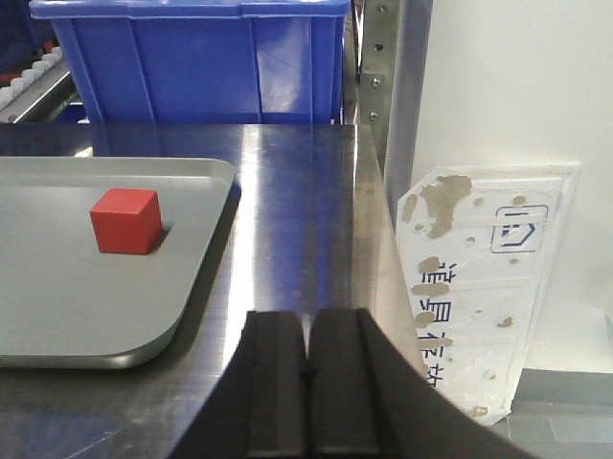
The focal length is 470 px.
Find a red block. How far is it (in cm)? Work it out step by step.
Pixel: (124, 220)
Edges: (92, 221), (161, 221)
Apparent span = 161 − 92 = 69 px
Real span ≈ 4.6 cm
Distance = focal length × real span / apparent span = 470 × 4.6 / 69 = 31.3 cm
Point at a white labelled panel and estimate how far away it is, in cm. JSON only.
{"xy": [484, 286], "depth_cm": 92.0}
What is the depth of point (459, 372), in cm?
101.9
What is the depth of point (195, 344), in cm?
26.9
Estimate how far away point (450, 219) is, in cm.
85.1
